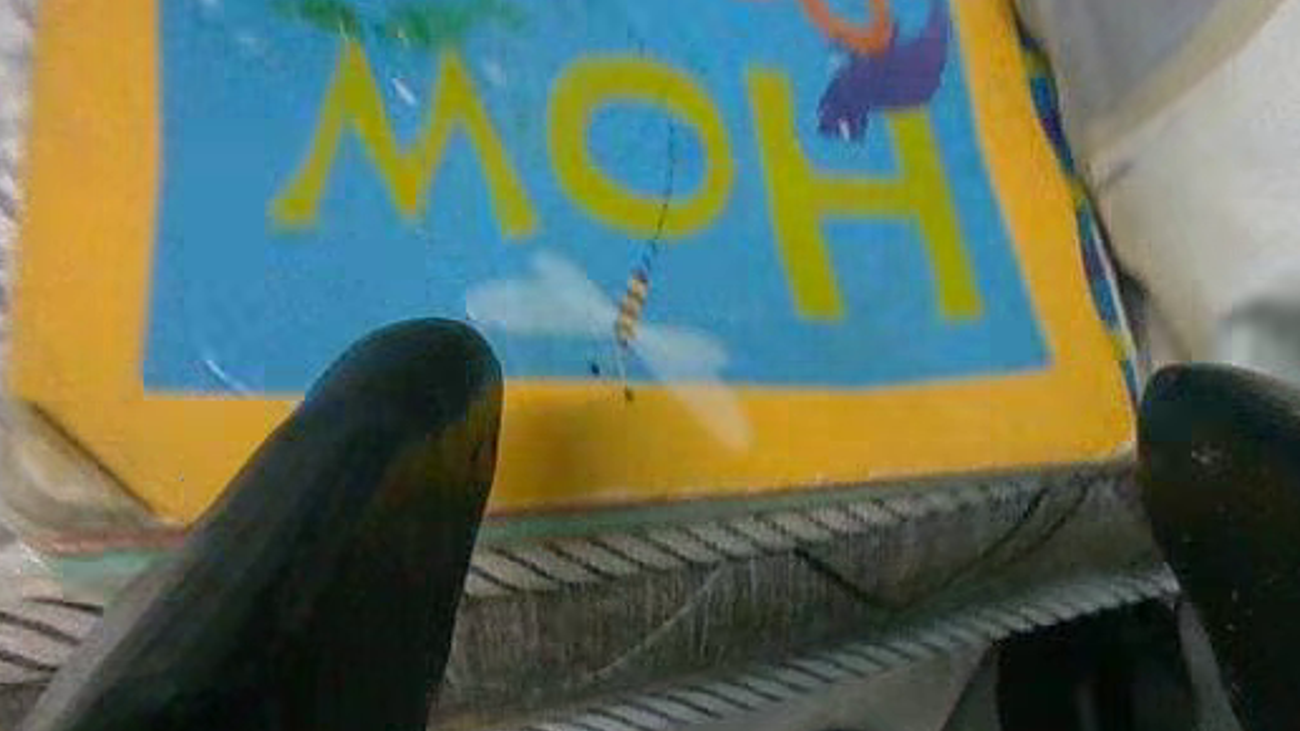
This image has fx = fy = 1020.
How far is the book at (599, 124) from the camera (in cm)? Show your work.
Real span ≈ 16.6 cm
Endpoints: (31, 124), (1044, 124)
Span in pixels = 1044 - 31 = 1013 px
Depth = focal length × real span / span in pixels = 1020 × 16.6 / 1013 = 16.7 cm
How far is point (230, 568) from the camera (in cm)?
6.2
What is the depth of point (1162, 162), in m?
0.17
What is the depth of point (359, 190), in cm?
14.6
